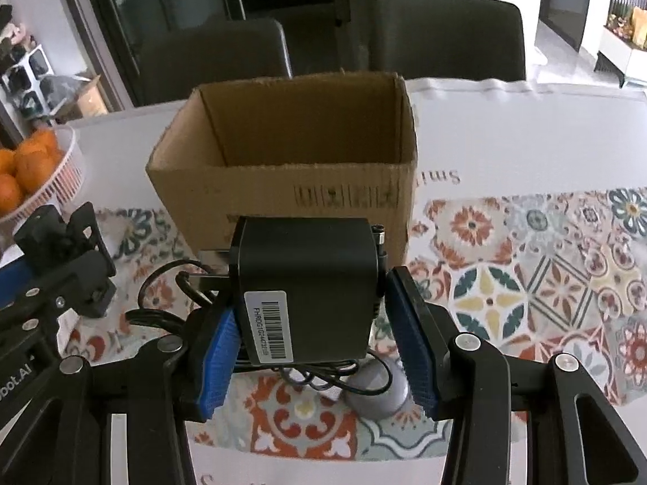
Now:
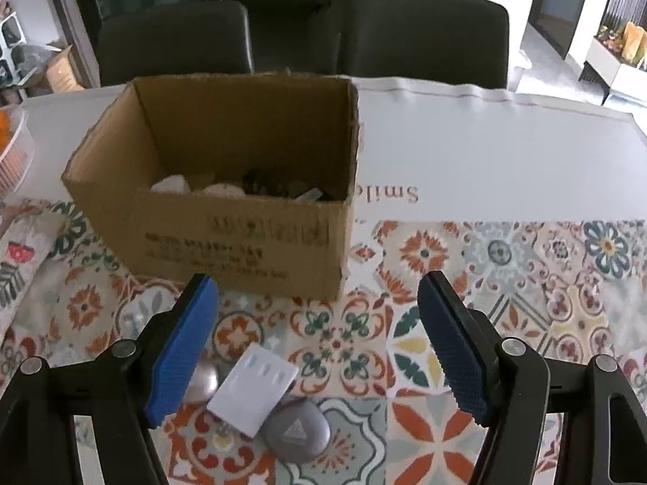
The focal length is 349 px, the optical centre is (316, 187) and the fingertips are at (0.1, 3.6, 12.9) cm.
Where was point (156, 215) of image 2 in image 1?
[242, 193]
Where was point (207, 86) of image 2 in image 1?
[270, 88]
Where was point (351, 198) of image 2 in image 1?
[415, 161]
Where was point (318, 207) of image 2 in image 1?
[390, 169]
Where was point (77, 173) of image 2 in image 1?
[161, 163]
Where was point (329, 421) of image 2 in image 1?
[403, 380]
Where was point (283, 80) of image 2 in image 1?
[339, 78]
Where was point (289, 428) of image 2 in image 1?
[368, 387]
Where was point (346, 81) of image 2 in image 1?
[392, 76]
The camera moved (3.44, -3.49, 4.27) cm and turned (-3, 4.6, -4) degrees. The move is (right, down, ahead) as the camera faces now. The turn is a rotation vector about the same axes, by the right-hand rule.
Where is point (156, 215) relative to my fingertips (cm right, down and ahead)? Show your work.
Match in image 1: (242, 193)
Lens distortion: too large to triangulate
Depth ≈ 23.7 cm
Right of the camera ≈ -11.7 cm
Down from the camera ≈ 2.0 cm
Offset = (right, down, depth) − fingertips = (-11.7, 2.0, 23.7) − (0.1, 3.6, 12.9) = (-11.8, -1.6, 10.8) cm
Between the fingers? no
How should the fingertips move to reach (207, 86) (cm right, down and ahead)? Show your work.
Match in image 1: (270, 88)
Lens distortion: too large to triangulate
Depth ≈ 31.9 cm
Right of the camera ≈ -10.6 cm
Down from the camera ≈ -9.8 cm
Offset = (right, down, depth) − fingertips = (-10.6, -9.8, 31.9) − (0.1, 3.6, 12.9) = (-10.7, -13.4, 19.0) cm
Between the fingers? no
